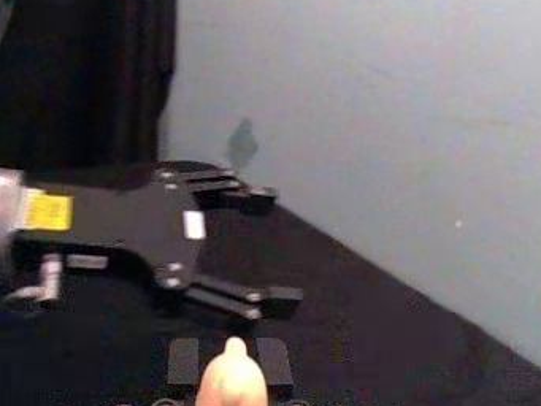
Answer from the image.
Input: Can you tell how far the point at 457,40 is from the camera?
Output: 0.532m
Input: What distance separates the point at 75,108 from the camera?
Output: 0.958m
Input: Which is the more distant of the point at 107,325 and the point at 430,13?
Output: The point at 430,13
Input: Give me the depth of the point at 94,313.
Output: 0.480m
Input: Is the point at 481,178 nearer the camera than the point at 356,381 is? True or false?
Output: False
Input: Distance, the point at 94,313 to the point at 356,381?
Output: 0.201m
